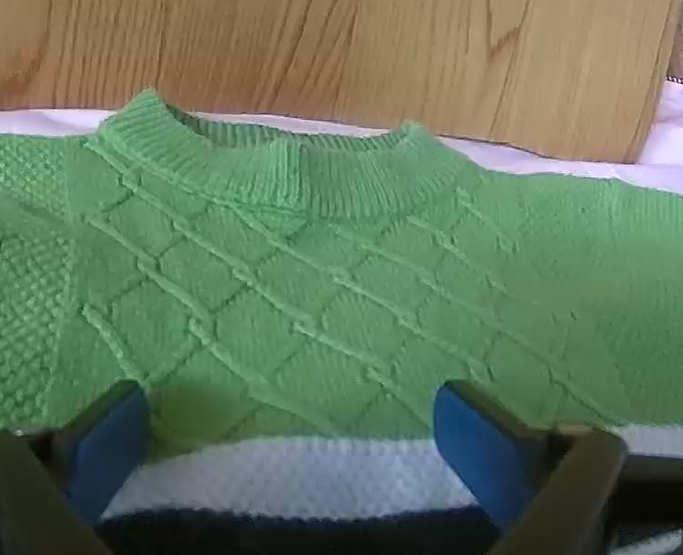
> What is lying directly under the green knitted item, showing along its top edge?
A pale, pinkish-white cloth is under it.
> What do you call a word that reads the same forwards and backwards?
A palindrome
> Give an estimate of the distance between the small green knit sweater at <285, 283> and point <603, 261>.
about 5.3 inches
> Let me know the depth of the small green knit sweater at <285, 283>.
about 8.4 inches
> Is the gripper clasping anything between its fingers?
No, its fingers are apart
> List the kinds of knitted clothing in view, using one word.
Sweater
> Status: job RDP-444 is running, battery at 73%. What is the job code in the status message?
The job code is RDP-444.
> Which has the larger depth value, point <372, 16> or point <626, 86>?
point <626, 86>
